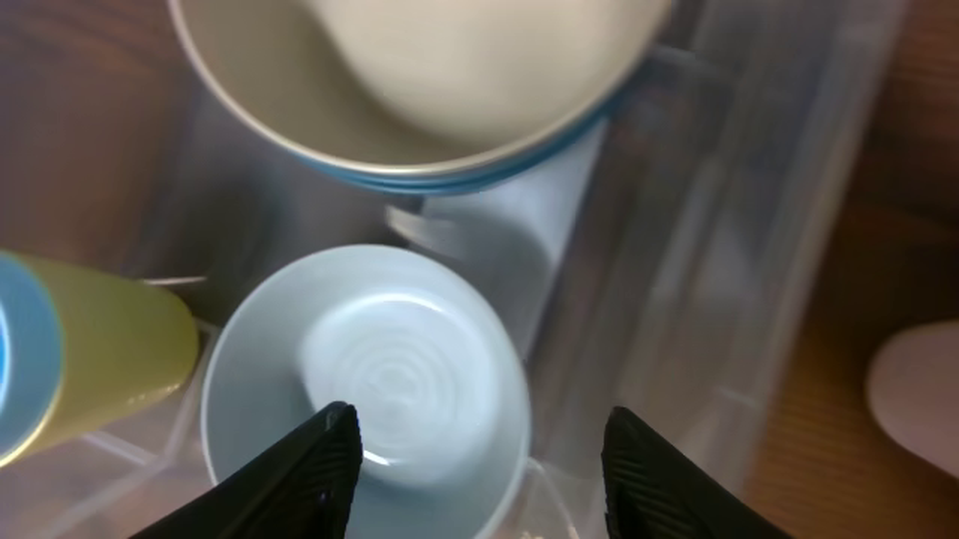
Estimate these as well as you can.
the yellow cup @ x=98, y=330 separation from fingertips: 6 inches
